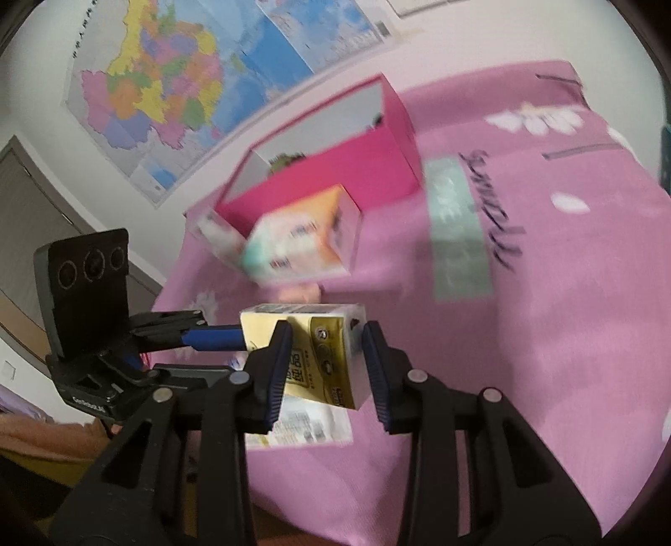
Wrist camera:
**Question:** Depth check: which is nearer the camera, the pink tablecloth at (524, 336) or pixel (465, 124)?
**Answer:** Looking at the pink tablecloth at (524, 336) and pixel (465, 124), the camera sits closer to the pink tablecloth at (524, 336).

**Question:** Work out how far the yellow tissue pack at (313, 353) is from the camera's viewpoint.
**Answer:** The yellow tissue pack at (313, 353) sits 11.3 centimeters from the camera.

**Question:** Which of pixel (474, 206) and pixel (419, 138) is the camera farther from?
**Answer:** Looking at pixel (474, 206) and pixel (419, 138), the one further back is pixel (419, 138).

